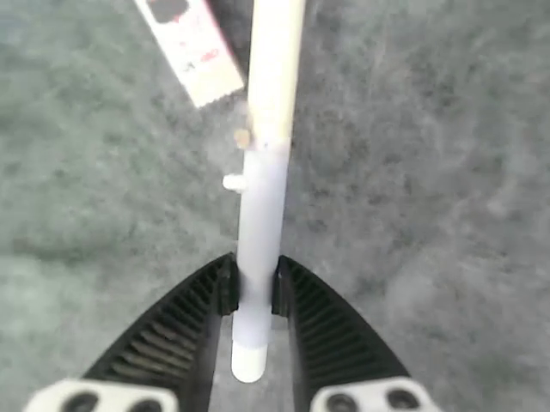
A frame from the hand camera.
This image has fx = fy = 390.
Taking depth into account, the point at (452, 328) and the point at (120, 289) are 5.2 inches apart.
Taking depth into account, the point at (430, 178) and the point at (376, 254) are 1.3 inches apart.
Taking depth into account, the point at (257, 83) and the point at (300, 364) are 2.8 inches apart.
